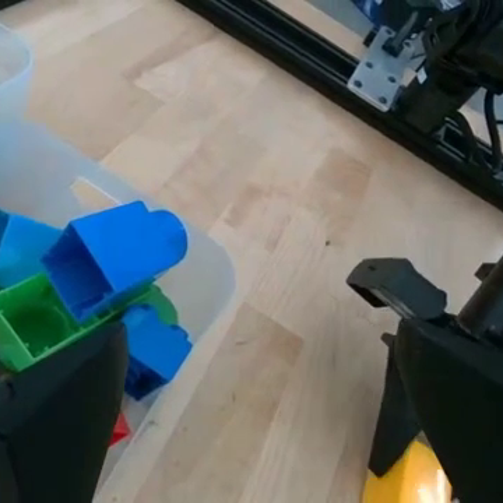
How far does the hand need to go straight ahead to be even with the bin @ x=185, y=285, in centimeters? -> 17.3 cm
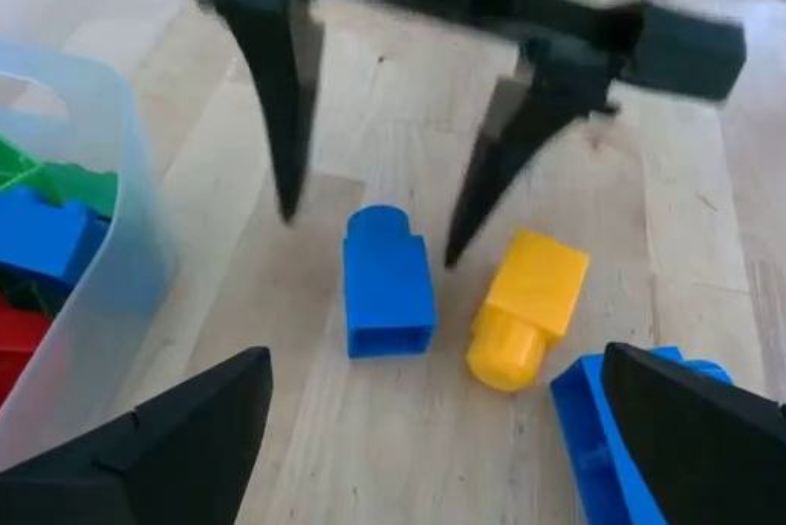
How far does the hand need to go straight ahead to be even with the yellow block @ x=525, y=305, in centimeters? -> 7.6 cm
